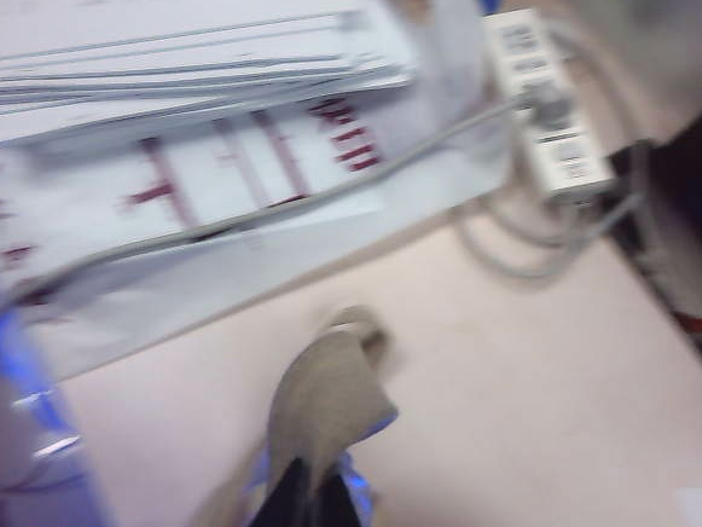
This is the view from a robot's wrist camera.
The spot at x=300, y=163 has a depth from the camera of 44 cm.
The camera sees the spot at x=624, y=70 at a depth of 57 cm.
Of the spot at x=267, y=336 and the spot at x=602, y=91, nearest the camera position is the spot at x=267, y=336.
